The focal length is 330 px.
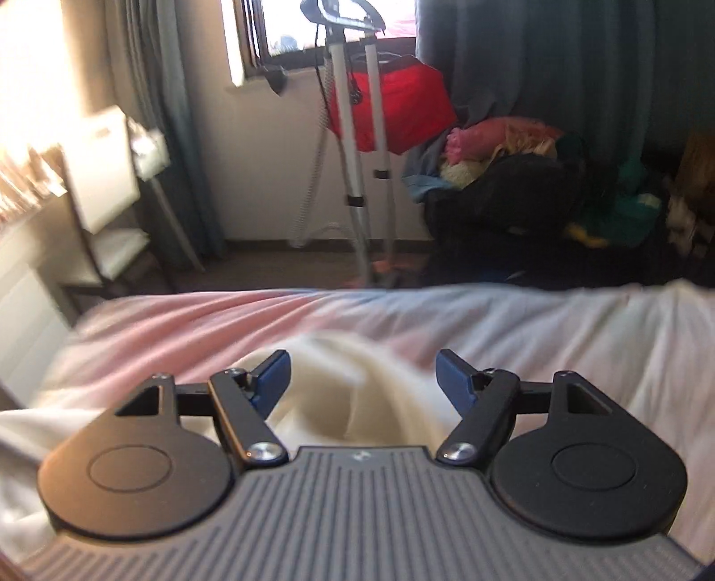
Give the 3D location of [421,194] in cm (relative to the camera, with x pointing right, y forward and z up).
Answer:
(18.0, 99.7, 26.6)

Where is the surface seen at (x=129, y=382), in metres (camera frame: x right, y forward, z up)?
(-0.234, 0.258, -0.102)

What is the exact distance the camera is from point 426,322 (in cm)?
30.9

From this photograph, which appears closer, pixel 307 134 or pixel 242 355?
pixel 242 355

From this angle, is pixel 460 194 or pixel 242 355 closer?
pixel 242 355

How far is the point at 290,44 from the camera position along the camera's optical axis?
120.2 cm

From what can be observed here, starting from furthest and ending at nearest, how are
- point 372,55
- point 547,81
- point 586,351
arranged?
point 547,81, point 372,55, point 586,351

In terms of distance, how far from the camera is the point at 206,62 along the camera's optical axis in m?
1.20

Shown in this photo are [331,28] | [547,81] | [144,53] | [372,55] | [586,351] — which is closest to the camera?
[586,351]

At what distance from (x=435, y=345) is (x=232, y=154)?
5.037ft

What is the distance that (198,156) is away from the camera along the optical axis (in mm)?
1476

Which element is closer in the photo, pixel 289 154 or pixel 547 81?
pixel 547 81

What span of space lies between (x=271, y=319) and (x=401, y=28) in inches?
49.34

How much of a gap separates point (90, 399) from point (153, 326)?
115 mm

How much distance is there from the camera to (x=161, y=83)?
1221 mm

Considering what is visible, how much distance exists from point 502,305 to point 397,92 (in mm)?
740

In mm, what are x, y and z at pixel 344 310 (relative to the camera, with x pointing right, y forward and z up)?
(-19, 330, -30)

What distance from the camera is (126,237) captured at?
1156mm

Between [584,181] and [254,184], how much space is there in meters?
1.41

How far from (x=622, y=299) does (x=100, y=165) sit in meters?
1.42

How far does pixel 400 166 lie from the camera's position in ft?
3.66

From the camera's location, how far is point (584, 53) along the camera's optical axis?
0.77 metres

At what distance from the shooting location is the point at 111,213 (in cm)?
95.2
